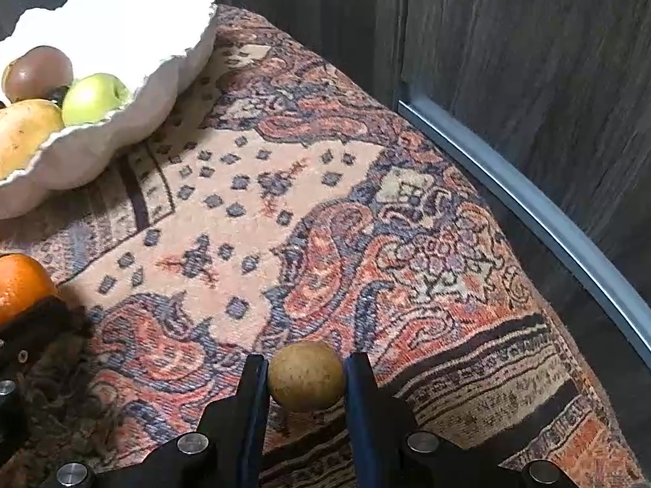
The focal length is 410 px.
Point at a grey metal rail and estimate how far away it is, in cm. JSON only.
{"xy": [596, 280], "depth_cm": 24.0}
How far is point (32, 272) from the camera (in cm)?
15.1
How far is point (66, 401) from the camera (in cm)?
15.9
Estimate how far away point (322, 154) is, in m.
0.224
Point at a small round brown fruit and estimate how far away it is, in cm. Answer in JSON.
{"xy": [306, 376], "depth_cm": 10.7}
